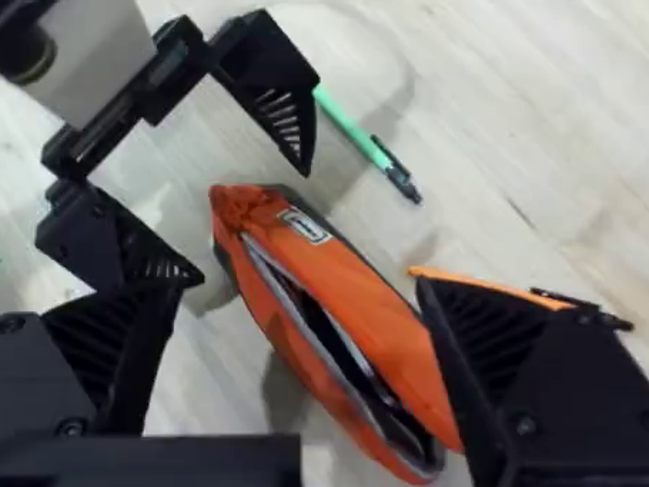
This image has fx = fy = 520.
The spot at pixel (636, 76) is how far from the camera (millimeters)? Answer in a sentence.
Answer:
The depth at the spot at pixel (636, 76) is 381mm.
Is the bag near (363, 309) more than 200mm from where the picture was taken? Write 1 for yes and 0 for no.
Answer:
1
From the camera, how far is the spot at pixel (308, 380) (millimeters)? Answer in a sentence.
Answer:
Seen from the camera, the spot at pixel (308, 380) lies at a depth of 346mm.
